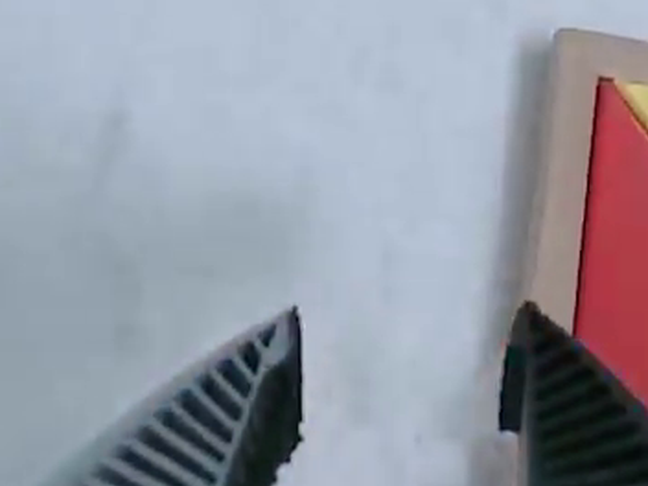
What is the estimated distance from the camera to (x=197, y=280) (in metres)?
0.174

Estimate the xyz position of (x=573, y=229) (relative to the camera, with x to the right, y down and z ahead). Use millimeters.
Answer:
(52, -3, 170)

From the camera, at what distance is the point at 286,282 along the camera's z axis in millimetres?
175

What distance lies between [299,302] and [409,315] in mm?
23

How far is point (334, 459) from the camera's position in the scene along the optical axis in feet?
0.564

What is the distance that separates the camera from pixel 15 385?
0.170 m

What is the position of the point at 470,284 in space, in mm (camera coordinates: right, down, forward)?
(31, 9, 177)

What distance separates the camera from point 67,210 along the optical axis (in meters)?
0.175

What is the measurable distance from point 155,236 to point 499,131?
78 millimetres

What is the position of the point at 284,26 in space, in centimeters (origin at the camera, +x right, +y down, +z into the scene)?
(-0.9, -4.8, 18.2)

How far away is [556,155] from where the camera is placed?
17.2 centimetres

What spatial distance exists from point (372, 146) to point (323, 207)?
17 mm

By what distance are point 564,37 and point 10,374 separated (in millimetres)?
135

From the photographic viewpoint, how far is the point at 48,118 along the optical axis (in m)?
0.177

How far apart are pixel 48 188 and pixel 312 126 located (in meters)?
0.057

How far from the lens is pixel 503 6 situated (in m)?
0.185

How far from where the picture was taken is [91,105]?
17.7 cm

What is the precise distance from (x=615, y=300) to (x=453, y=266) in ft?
0.110
